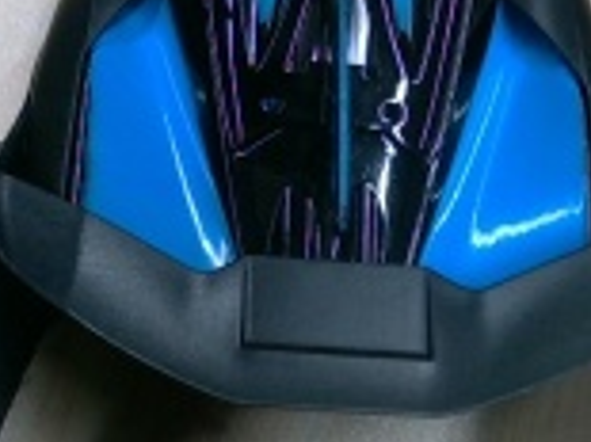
1. How far does the camera sit from the spot at pixel (97, 32)? I need it in centimetres. Format: JSON
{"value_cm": 8.1}
2. How far is the spot at pixel (200, 268) away from the spot at pixel (520, 158)? I need it in centimetres. Format: JSON
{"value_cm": 3.2}
3. Does the spot at pixel (531, 394) appear deeper in the image than the spot at pixel (192, 93)? Format: JSON
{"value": true}
